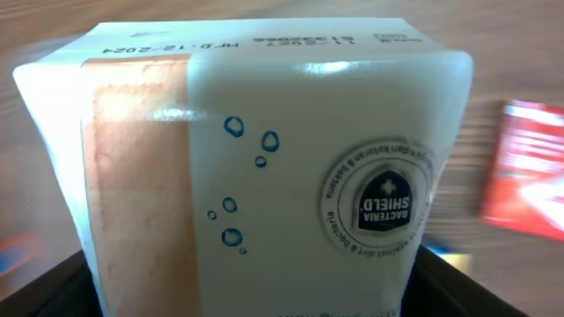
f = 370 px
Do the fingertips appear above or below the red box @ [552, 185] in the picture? The fingertips appear below the red box @ [552, 185] in the picture.
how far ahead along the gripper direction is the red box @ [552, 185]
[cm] The red box @ [552, 185] is 13.5 centimetres ahead.
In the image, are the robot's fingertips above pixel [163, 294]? Yes.
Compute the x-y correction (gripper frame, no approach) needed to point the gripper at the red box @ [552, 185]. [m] Shift 0.203 metres to the right and 0.071 metres down.
